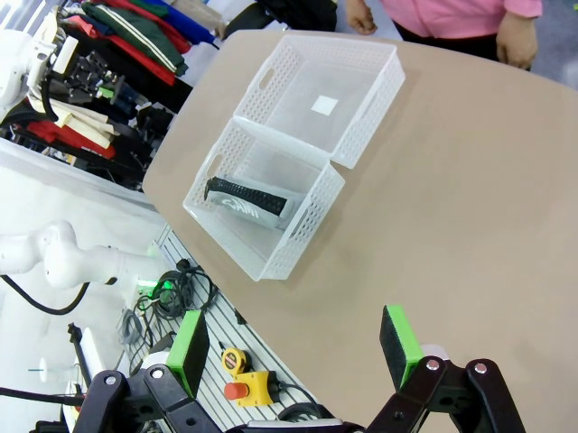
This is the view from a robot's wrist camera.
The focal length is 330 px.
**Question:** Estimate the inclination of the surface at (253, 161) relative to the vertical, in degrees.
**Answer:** 89

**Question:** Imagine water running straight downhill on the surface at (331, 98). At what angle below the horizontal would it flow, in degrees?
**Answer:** 0

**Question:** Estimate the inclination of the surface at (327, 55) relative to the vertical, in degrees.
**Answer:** 11

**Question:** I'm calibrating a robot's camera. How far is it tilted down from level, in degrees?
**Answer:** 49

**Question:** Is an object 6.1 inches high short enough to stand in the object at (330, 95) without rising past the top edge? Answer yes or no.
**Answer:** no

